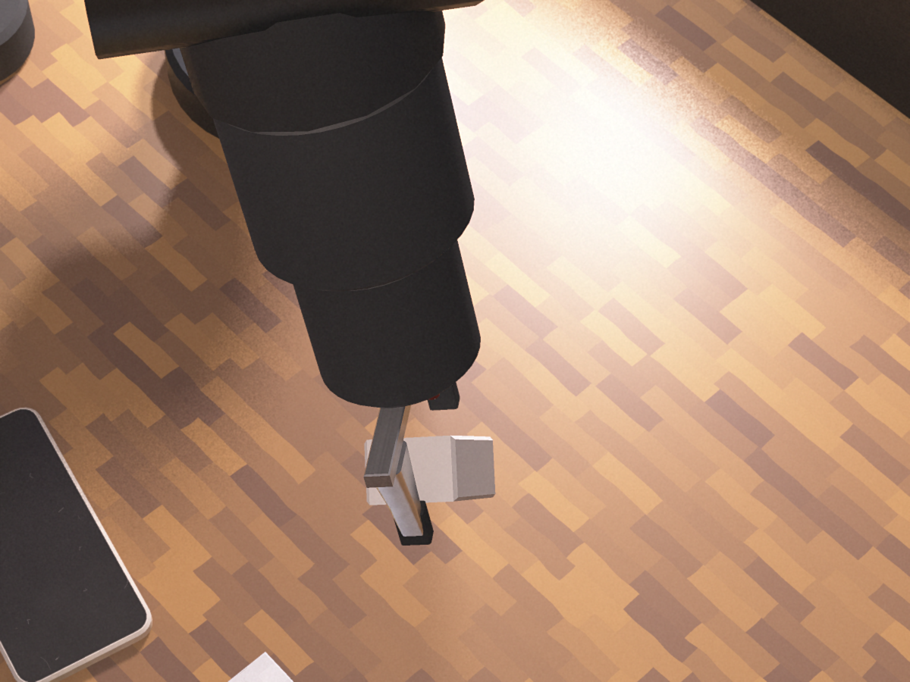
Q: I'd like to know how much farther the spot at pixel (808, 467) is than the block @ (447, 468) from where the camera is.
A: approx. 353 mm
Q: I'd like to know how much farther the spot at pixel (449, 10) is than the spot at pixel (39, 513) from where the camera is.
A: approx. 198 mm
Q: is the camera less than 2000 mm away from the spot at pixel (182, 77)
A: yep
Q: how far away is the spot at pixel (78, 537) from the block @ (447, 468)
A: approx. 370 mm
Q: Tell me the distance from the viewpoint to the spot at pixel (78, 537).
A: approx. 1034 mm
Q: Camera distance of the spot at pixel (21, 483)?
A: approx. 1051 mm
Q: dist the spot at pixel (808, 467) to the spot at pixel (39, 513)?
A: approx. 390 mm
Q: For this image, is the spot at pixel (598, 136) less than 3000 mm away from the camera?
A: yep
